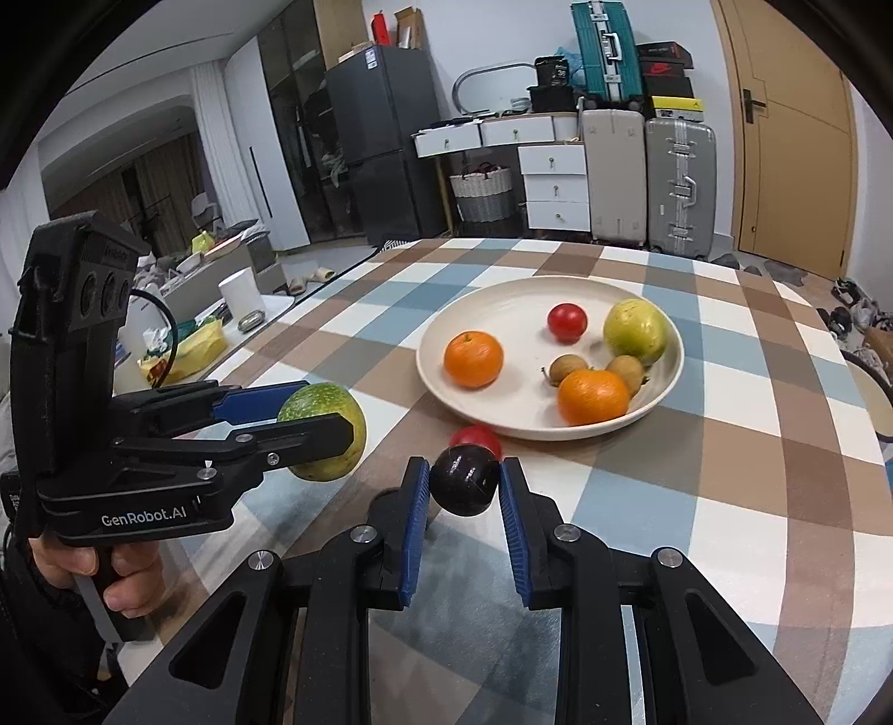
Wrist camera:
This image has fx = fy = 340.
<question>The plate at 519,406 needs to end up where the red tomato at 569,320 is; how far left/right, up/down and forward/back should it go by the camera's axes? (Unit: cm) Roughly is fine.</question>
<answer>right by 4, up by 6, forward by 3</answer>
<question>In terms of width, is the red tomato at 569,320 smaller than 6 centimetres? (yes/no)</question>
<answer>Yes.</answer>
